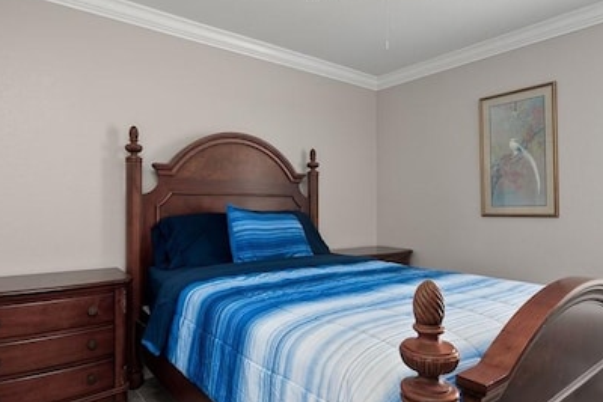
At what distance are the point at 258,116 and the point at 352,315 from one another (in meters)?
2.37

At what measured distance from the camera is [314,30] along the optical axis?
3.22m

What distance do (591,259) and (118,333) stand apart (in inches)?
123

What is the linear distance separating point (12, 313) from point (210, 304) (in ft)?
3.27

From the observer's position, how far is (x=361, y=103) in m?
4.27

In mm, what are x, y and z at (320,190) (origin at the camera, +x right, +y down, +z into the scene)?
(165, -89, 3872)

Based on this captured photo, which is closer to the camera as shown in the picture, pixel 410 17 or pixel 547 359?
pixel 547 359

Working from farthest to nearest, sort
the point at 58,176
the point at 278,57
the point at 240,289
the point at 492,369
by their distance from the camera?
the point at 278,57 → the point at 58,176 → the point at 240,289 → the point at 492,369

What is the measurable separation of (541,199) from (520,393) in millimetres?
2419

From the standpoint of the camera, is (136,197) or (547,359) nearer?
(547,359)

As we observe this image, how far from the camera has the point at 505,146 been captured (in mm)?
3353

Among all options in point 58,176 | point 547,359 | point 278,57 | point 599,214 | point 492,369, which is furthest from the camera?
point 278,57

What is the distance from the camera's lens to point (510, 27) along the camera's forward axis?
323cm

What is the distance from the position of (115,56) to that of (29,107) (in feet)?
2.14

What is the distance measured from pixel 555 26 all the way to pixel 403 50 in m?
1.09

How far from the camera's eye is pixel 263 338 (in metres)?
1.42

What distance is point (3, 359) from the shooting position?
72.7 inches

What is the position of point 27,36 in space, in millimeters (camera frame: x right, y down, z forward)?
(-1627, -967, 2389)

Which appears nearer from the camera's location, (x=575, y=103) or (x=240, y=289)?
(x=240, y=289)

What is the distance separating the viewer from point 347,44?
350cm

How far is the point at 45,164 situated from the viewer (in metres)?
2.40

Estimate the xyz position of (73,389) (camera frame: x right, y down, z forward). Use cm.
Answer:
(-121, 100, 202)

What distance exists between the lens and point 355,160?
4.19 metres
